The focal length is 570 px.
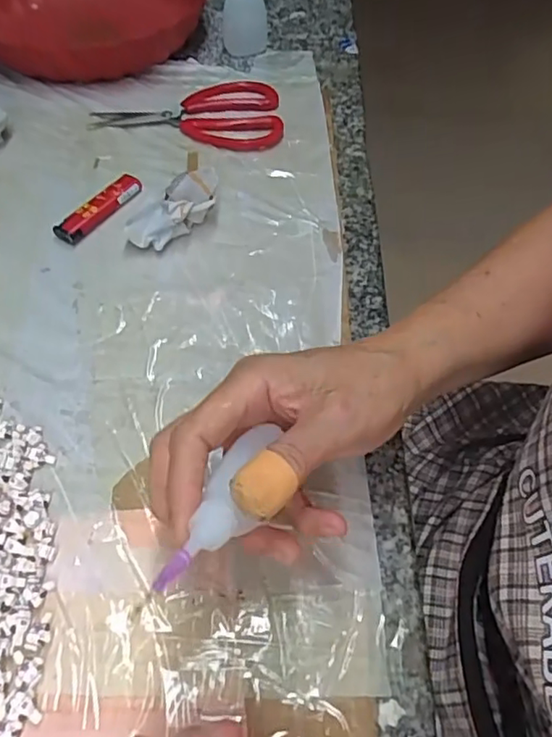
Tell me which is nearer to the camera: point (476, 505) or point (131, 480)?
point (131, 480)

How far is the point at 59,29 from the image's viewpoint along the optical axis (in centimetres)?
65.1

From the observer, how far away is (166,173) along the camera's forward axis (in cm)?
46.3

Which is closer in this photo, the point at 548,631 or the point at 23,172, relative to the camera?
the point at 548,631

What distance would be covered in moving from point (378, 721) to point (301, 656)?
0.139 feet

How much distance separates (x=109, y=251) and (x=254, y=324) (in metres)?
0.12

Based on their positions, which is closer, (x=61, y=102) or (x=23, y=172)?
(x=23, y=172)

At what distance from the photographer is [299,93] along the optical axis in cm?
55.4

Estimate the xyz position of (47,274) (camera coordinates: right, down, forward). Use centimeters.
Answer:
(-16.1, -6.7, 40.3)

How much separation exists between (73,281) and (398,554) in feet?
0.90

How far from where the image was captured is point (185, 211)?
1.295ft

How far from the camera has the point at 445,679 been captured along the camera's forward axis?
331 mm

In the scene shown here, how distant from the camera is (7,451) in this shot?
320 millimetres

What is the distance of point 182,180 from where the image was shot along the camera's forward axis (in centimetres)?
41.9

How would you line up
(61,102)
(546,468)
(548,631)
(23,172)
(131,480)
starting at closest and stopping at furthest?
(548,631), (546,468), (131,480), (23,172), (61,102)

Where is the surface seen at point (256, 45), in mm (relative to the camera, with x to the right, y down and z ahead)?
(-21, -346, 596)

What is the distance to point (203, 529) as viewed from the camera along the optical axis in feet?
0.73

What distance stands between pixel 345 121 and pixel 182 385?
1.064 ft

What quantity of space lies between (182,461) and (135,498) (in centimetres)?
9.3

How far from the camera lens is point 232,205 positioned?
43.9cm

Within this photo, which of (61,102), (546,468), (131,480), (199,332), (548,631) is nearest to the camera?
(548,631)

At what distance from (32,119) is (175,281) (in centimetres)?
24.4

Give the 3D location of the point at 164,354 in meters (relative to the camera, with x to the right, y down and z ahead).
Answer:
(-0.071, -0.009, 0.366)
